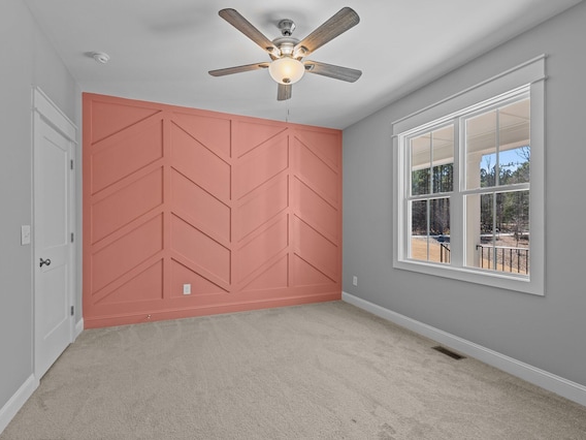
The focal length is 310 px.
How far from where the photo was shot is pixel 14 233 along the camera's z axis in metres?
1.93

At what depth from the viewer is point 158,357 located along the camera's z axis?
2731 mm

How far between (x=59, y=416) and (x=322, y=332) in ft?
7.73

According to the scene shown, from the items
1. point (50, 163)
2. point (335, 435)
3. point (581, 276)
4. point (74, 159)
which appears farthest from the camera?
point (74, 159)

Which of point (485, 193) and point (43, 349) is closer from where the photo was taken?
point (43, 349)

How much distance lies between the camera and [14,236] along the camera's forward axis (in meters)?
1.93

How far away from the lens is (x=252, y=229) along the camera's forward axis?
4.31 m

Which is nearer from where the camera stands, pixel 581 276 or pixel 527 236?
pixel 581 276

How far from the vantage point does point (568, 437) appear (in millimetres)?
1790

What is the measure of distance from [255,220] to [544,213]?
311cm

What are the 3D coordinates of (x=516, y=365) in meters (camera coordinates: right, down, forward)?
(1.75, 1.14, 2.49)

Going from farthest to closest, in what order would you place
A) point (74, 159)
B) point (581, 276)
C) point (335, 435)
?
1. point (74, 159)
2. point (581, 276)
3. point (335, 435)

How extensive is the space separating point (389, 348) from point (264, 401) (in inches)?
56.5

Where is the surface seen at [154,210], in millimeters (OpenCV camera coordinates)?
(-1706, -121, 3759)

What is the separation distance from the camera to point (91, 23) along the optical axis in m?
2.29

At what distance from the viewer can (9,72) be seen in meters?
1.87

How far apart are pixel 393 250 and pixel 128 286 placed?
3.23 m

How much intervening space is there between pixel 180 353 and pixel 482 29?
3694 mm

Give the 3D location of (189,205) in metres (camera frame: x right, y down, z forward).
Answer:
(-1.33, -0.19, 3.94)

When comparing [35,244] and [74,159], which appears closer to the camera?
[35,244]

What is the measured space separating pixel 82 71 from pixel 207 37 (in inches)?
58.2

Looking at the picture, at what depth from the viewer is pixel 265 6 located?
7.08 ft

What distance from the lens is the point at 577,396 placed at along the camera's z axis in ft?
6.95
